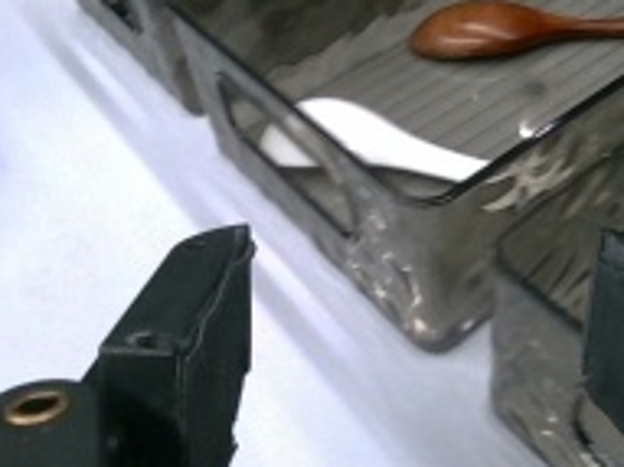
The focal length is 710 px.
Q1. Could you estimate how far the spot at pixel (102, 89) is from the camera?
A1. 37.3 cm

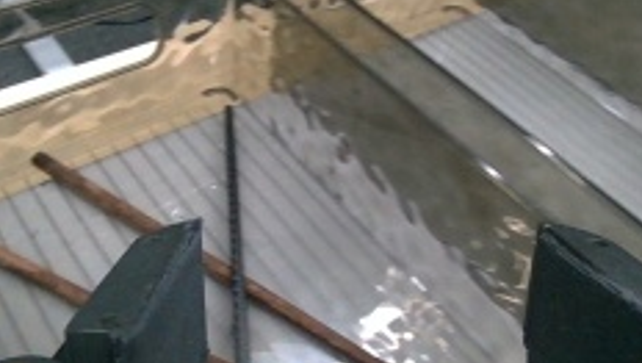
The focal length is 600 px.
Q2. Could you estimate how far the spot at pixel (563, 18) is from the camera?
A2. 35.3 cm

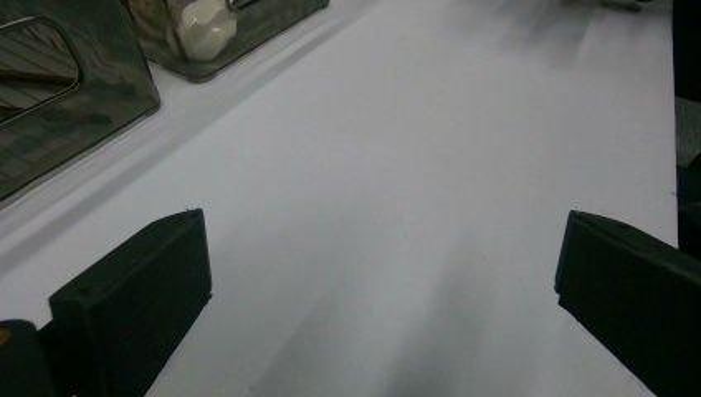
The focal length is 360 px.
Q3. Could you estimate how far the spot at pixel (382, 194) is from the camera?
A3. 17.0 cm

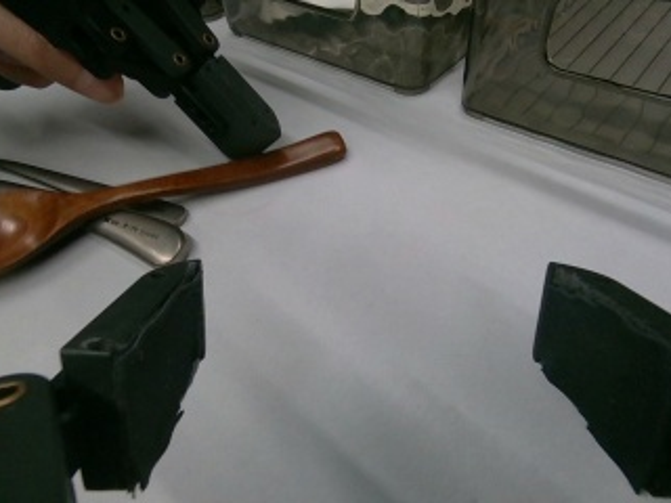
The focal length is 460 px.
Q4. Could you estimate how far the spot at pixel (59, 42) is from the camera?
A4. 16.2 cm

